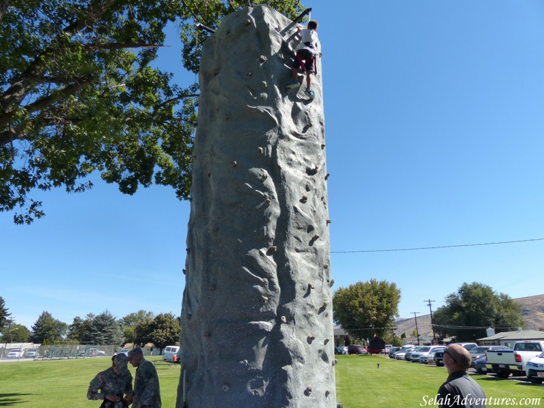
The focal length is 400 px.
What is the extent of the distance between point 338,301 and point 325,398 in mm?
60379

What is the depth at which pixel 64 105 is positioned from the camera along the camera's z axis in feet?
35.7

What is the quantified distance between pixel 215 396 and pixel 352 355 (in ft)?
163

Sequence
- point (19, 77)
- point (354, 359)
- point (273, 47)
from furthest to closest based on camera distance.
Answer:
point (354, 359), point (19, 77), point (273, 47)

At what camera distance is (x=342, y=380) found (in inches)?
753

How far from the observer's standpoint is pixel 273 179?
428cm

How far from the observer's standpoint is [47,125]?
11188 mm

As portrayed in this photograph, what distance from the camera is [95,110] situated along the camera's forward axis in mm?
9445

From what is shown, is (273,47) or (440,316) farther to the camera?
(440,316)

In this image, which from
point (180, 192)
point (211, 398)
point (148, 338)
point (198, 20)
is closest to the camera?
point (211, 398)

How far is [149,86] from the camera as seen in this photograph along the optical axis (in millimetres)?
12766

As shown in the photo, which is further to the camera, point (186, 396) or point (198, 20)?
point (198, 20)

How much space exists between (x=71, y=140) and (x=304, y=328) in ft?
28.6

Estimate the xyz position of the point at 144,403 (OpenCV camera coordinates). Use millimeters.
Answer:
(-1555, 2433, 4891)

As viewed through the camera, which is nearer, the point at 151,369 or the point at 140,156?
the point at 151,369

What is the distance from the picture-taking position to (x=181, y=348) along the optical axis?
4199 mm

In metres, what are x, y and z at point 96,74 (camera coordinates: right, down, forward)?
(-4.34, -3.21, 9.94)

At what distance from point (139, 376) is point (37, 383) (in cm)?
2127

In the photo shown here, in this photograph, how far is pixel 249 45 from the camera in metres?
4.88

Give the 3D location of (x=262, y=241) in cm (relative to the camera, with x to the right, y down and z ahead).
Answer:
(-10, 38, 401)

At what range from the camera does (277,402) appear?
3549 mm

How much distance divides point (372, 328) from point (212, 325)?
5846 centimetres

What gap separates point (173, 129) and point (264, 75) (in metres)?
9.69
